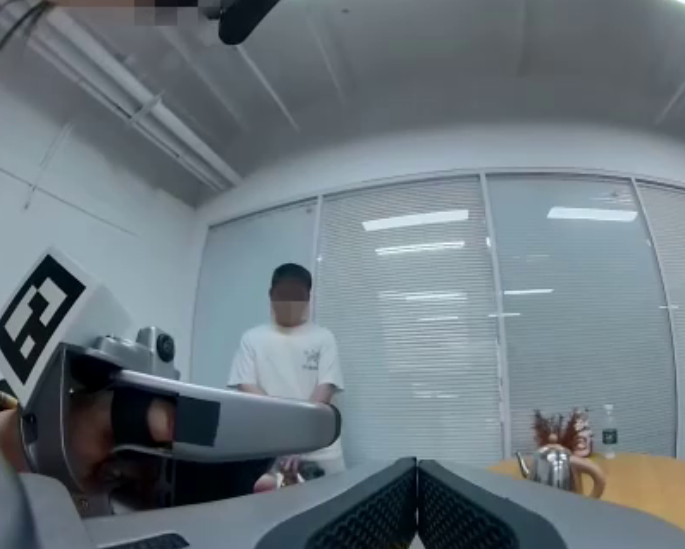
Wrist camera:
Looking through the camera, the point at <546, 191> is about 1.27 meters away.
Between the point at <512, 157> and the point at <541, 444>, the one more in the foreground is the point at <541, 444>.
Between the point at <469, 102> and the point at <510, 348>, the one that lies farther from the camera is the point at <469, 102>.
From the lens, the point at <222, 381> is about 1.71 meters away.
